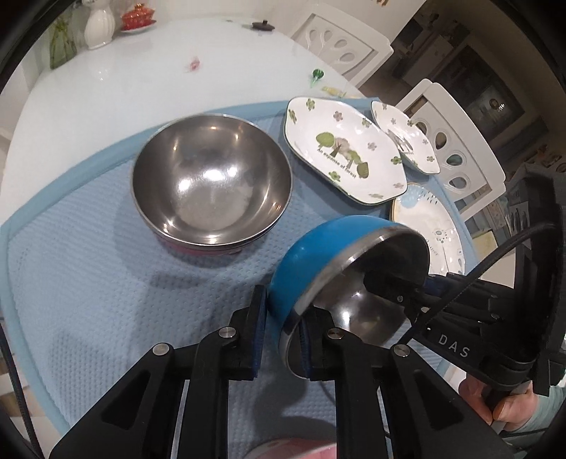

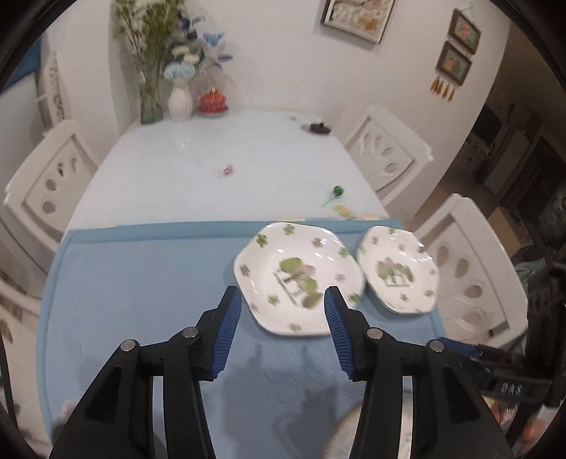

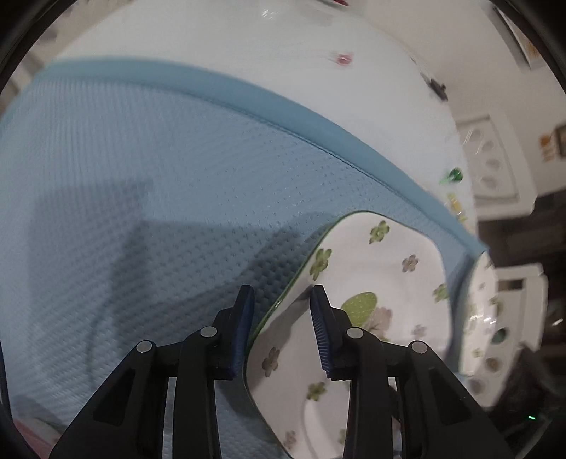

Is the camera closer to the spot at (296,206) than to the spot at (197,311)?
No
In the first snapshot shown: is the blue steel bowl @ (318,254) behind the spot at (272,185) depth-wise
No
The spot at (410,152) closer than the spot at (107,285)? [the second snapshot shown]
No
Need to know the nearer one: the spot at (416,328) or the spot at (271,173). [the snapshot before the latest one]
The spot at (416,328)
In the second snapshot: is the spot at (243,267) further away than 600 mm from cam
No
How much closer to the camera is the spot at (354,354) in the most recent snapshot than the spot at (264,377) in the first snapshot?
90 mm
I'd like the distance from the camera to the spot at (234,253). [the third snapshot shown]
Around 126 mm
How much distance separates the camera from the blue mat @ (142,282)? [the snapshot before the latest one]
Around 282 mm
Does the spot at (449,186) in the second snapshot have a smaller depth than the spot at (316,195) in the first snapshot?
No
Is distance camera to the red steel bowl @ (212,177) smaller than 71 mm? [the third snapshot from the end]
No
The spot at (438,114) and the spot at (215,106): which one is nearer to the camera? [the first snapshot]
The spot at (215,106)
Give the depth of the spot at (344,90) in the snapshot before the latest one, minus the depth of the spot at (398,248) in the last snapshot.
598 mm
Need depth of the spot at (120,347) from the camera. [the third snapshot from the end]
Around 124 mm
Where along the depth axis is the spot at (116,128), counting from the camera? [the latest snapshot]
Around 106 mm
